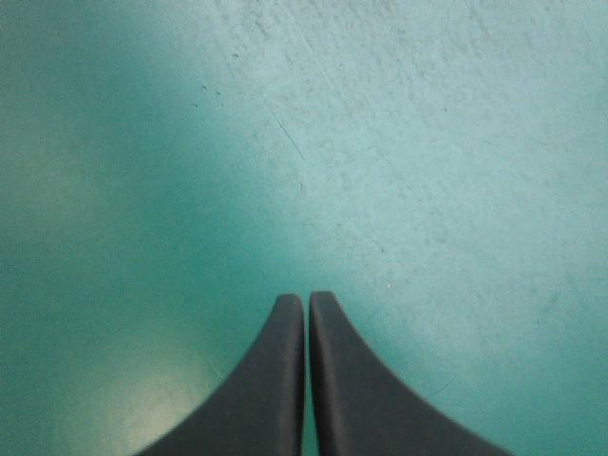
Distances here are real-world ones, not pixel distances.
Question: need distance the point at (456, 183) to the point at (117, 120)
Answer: 9 inches

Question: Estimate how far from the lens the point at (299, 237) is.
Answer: 11 inches

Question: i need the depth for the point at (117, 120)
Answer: 12 inches

